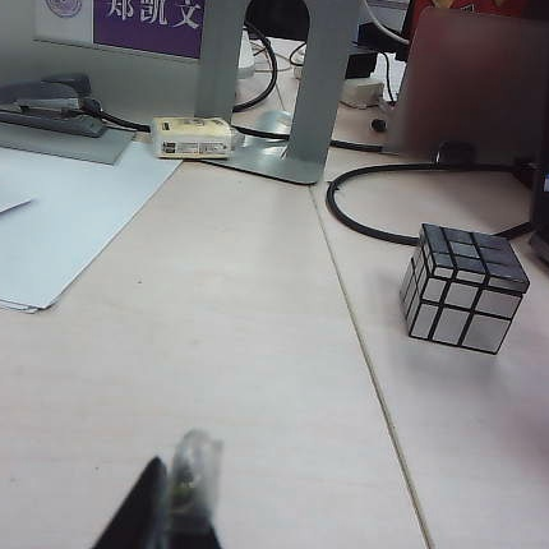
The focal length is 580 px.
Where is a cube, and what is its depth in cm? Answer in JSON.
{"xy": [465, 284], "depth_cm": 36.0}
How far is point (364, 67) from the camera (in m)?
0.873
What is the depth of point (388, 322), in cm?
39.8
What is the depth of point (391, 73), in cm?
94.8
